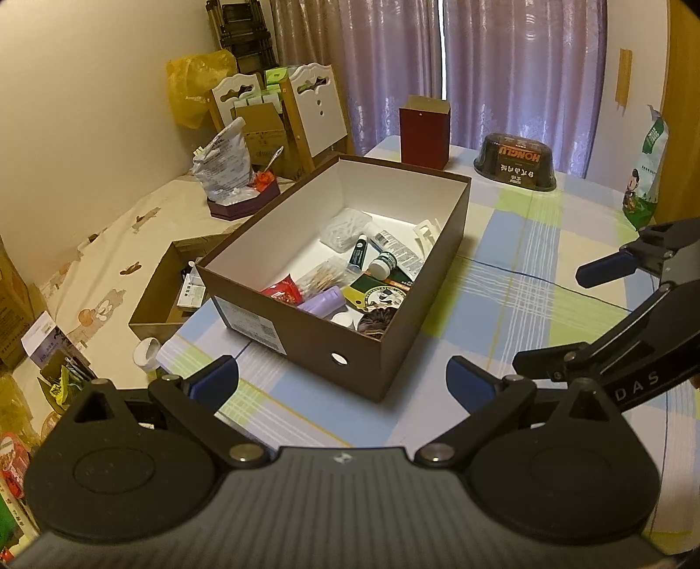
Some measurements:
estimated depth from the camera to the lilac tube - 43 centimeters
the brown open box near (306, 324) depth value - 30 centimeters
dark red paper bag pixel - (425, 131)
